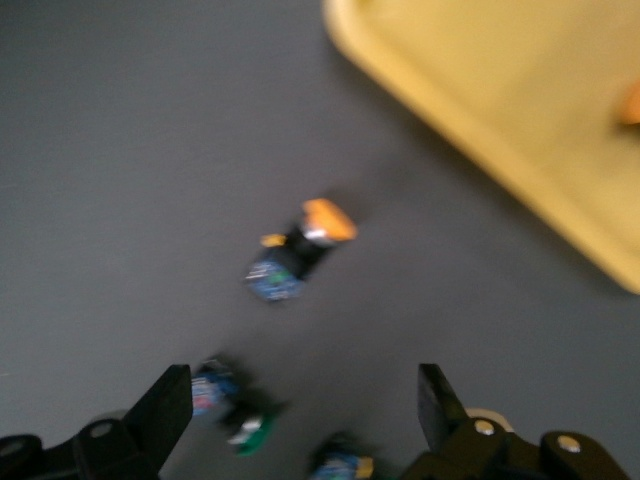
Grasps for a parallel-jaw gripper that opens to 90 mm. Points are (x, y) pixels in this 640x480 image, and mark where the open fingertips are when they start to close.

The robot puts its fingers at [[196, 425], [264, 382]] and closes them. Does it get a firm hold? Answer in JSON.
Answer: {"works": true}

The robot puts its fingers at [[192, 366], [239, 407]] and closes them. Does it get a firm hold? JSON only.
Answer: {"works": false, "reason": "finger_hits_object"}

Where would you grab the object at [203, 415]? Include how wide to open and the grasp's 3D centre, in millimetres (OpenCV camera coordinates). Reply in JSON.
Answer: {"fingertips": [[196, 402], [273, 405]], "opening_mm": 66, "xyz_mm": [-75, 139, 330]}

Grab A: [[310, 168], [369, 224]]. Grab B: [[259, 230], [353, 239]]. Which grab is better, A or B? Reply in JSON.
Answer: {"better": "B", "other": "slips"}

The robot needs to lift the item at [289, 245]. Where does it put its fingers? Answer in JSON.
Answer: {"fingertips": [[265, 219], [325, 270]]}

